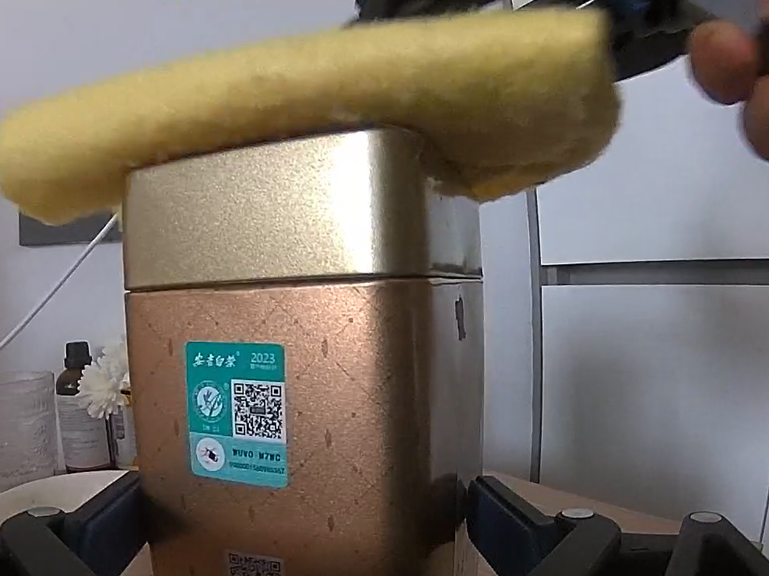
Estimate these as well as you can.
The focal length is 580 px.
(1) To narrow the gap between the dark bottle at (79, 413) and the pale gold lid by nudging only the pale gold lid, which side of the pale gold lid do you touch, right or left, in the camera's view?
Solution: right
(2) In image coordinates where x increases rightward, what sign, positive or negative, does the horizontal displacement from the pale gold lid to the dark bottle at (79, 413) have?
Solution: negative
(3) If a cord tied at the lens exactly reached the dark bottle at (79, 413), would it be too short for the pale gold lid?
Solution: no
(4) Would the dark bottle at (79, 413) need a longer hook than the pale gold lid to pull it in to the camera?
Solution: yes
